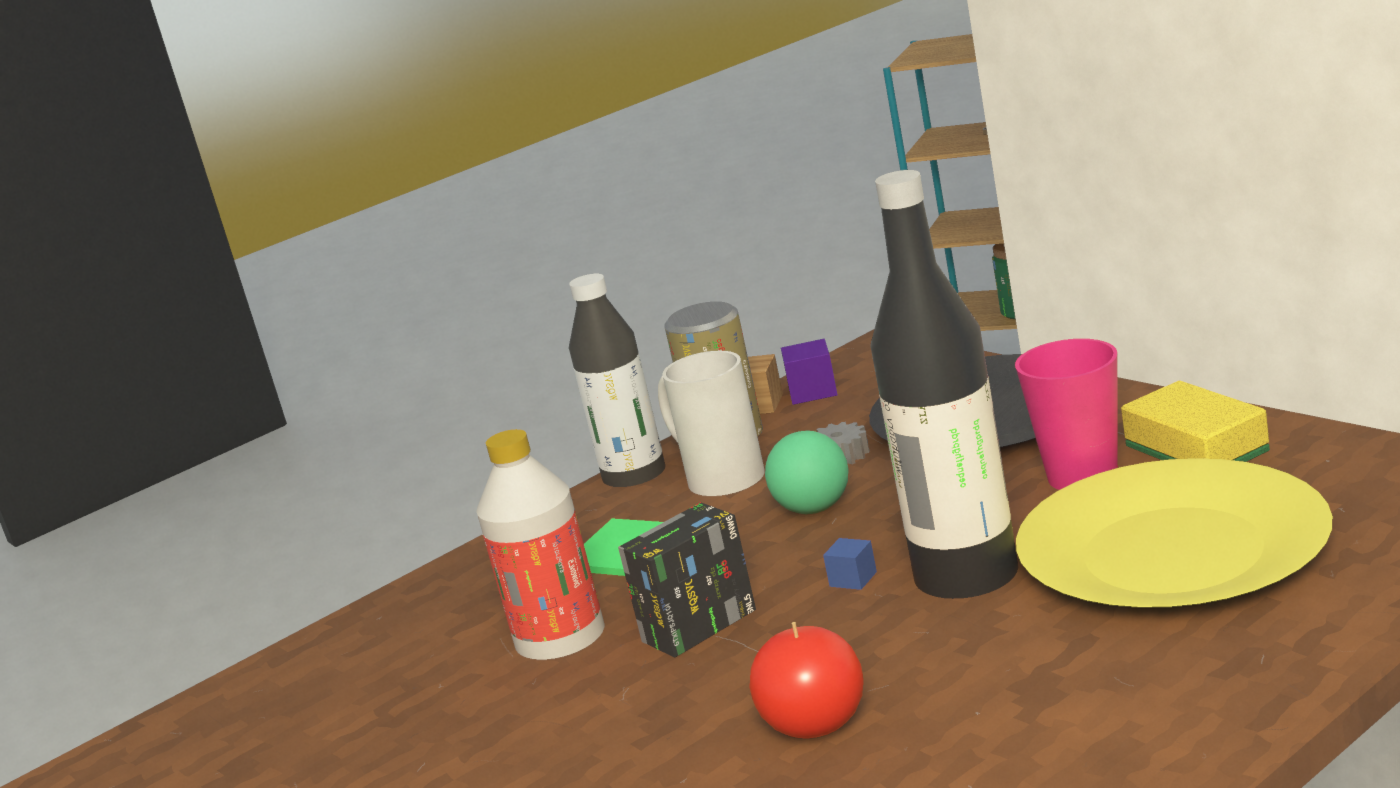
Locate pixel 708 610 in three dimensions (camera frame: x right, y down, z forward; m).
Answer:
(0.006, 0.155, 1.280)

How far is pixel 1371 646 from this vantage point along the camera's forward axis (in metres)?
1.10

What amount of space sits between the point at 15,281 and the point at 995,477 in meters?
3.08

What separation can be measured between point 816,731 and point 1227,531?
0.35m

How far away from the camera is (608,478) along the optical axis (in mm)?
1565

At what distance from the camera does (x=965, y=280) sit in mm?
4216

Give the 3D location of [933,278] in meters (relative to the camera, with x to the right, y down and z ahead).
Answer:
(0.157, -0.077, 1.197)

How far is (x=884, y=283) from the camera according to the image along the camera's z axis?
4.32 meters

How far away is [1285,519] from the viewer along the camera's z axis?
1.25 meters

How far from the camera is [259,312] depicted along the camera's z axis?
5212mm

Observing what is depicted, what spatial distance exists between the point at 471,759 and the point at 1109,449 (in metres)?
0.53

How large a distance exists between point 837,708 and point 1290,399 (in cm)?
77.6

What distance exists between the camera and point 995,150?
6.110 feet

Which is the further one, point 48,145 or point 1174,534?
point 48,145

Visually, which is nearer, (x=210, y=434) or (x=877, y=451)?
(x=877, y=451)

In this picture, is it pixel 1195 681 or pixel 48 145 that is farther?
pixel 48 145

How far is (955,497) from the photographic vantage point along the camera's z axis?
123.2 centimetres
